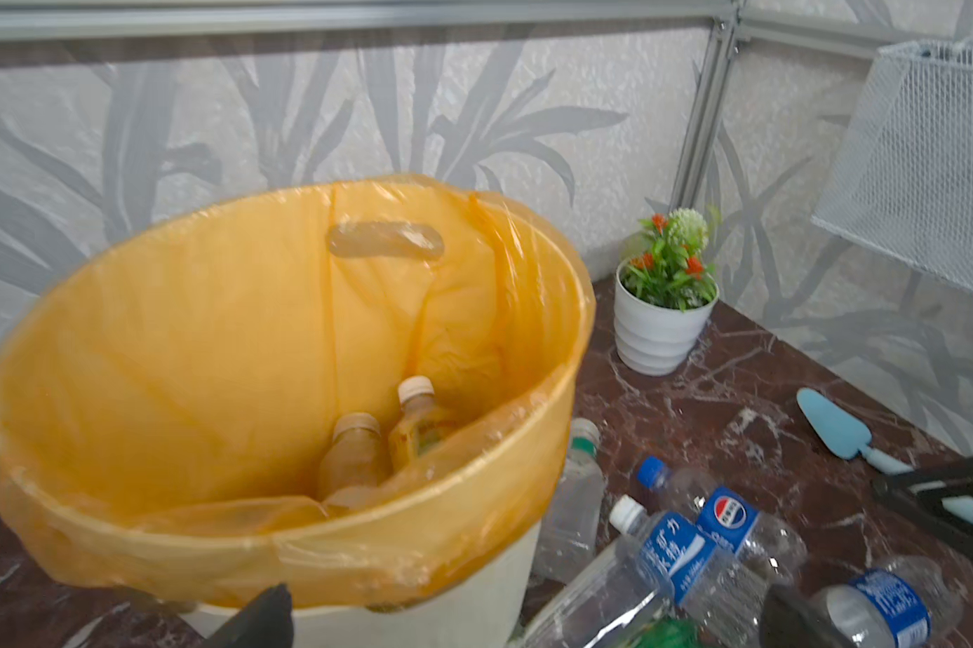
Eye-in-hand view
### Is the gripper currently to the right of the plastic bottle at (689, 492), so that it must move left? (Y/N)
N

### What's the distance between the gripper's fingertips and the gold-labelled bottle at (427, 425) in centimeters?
30.2

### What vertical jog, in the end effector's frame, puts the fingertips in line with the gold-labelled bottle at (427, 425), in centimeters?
13.9 down

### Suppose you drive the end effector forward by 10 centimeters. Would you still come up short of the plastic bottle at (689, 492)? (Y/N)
Y

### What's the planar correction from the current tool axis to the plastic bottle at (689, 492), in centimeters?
16.1 right / 23.1 down

